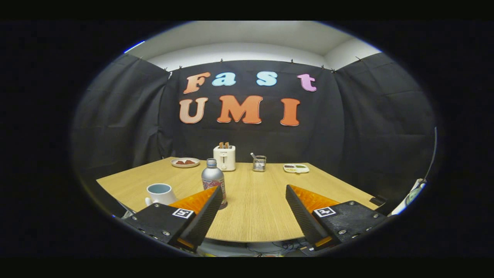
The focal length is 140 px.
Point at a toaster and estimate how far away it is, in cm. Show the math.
Position in the image: (224, 157)
Opposite edges: (214, 158), (235, 158)
Size in the image = 235 - 214 = 21 px
Physical size ≈ 10.9 cm
Depth = focal length × physical size / size in the image = 140 × 10.9 / 21 = 72.7 cm
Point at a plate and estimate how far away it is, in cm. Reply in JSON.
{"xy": [185, 162], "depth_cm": 74.9}
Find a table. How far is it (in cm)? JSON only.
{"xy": [254, 208], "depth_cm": 29.9}
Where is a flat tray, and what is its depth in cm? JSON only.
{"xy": [296, 168], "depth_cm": 73.3}
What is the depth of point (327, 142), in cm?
93.2
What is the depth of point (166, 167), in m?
0.641
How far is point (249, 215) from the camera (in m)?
0.258
